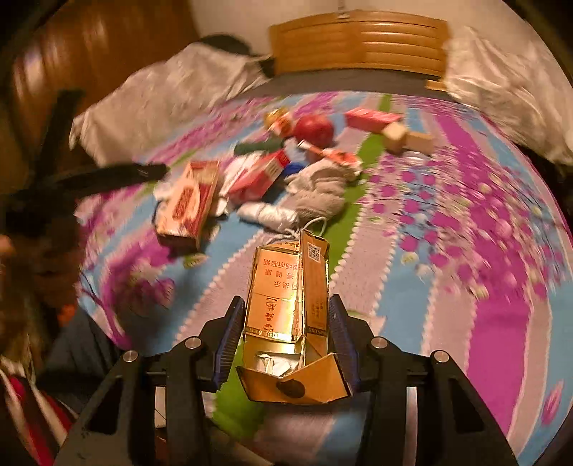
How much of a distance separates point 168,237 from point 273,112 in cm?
45.7

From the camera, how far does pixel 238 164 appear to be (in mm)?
345

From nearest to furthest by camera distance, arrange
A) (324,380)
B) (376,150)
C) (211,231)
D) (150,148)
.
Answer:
(324,380) < (211,231) < (376,150) < (150,148)

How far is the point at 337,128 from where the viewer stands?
452 millimetres

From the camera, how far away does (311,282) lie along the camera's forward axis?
0.428ft

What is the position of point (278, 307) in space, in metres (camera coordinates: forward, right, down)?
(0.121, -0.005, 0.036)

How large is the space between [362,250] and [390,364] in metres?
0.154

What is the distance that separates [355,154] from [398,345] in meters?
0.313

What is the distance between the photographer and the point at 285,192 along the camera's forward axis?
0.985 feet

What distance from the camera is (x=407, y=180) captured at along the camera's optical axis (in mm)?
262

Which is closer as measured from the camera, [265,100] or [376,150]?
[376,150]

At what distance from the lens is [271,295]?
0.416 ft

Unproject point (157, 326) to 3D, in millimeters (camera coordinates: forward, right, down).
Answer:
(191, -135, 86)

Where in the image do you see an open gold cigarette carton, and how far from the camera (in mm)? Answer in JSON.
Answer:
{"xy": [287, 298], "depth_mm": 125}

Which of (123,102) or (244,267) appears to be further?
(123,102)

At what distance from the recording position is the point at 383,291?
17.0cm

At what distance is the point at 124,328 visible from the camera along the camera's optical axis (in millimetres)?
198

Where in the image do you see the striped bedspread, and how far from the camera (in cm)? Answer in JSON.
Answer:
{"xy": [466, 287], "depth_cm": 14.7}

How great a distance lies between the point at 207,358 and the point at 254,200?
23.1 centimetres
